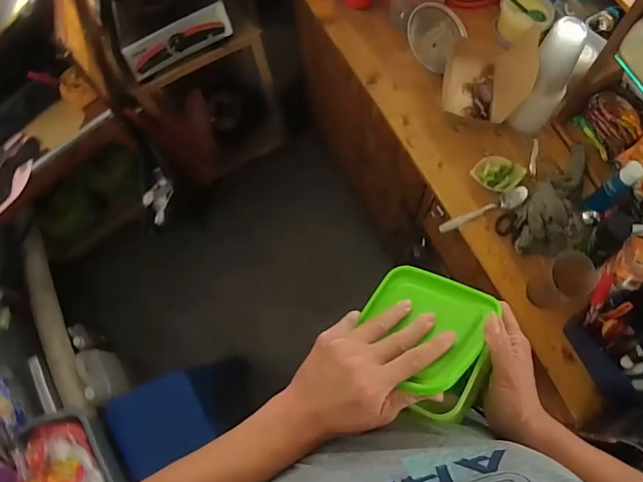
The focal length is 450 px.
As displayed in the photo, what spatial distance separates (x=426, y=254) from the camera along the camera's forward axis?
98.0 centimetres

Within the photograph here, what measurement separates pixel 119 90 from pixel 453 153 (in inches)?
32.74

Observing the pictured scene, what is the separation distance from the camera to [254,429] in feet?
1.19

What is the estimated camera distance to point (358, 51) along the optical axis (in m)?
0.87

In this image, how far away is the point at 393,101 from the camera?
0.84 m

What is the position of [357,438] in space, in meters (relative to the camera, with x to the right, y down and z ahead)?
(0.027, 0.175, 0.373)

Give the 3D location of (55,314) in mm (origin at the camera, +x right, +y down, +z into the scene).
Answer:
(-939, 260, 1363)

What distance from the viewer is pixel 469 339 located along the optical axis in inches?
14.46

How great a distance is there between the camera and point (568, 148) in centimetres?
76.3

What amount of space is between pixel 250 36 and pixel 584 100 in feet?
2.72

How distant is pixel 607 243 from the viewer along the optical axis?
2.020ft

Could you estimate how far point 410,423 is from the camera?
1.230 feet

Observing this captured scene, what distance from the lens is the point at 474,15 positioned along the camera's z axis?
2.905ft

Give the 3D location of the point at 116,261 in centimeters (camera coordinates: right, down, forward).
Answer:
(-75.5, 8.1, 153.7)
